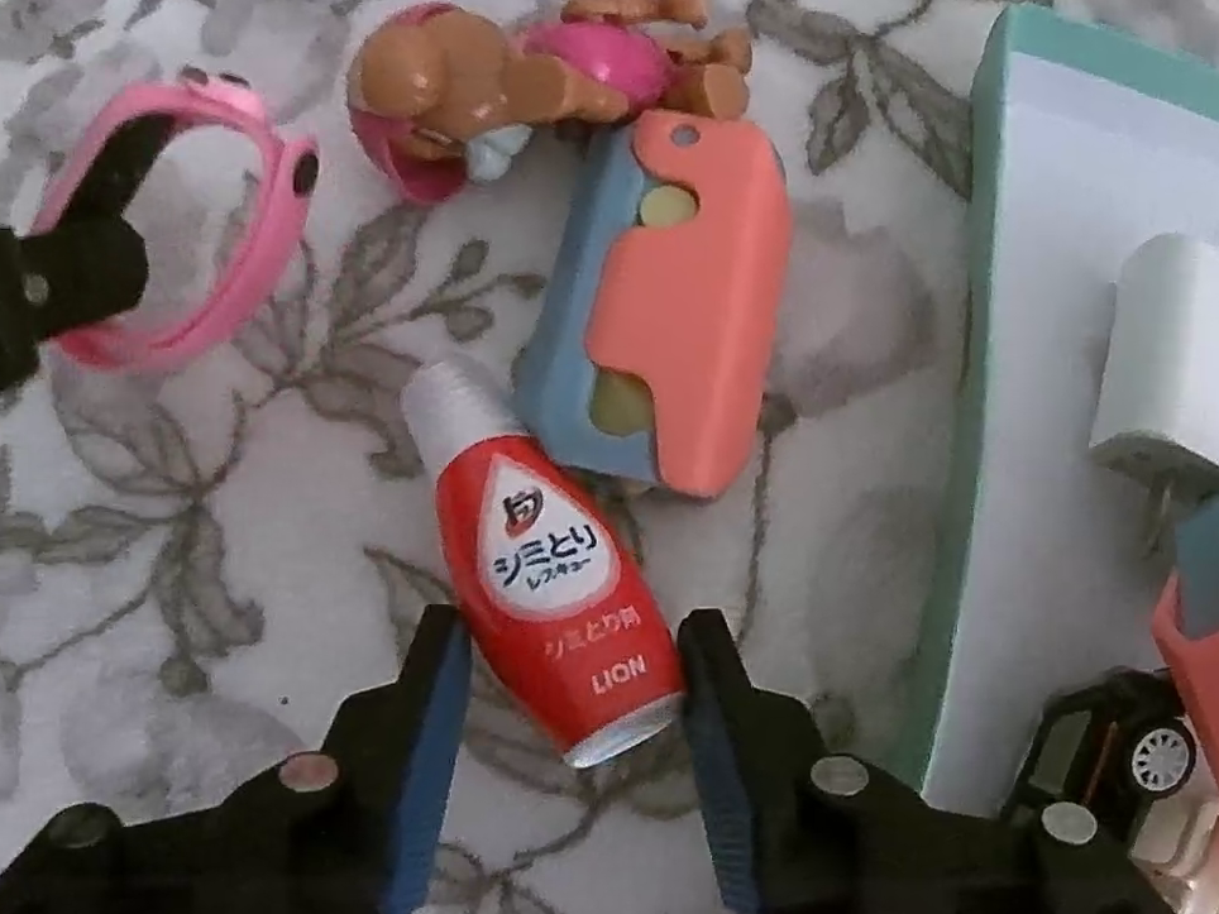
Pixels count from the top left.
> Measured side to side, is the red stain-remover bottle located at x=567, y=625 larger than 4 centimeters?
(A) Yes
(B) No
B
